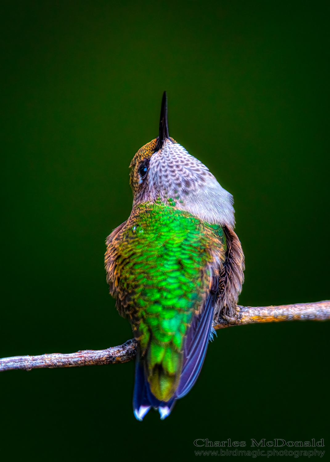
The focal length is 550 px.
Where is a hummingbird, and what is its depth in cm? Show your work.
Location: (172, 267)
Edge pixels: (165, 91), (165, 417)
Apparent size = 417 - 91 = 326 px
Actual size ≈ 7.8 cm
Distance = focal length * actual size / apparent size = 550 * 7.8 / 326 = 13.2 cm
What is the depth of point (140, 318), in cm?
12.5
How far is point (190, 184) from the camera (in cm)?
14.4
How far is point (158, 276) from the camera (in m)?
0.13
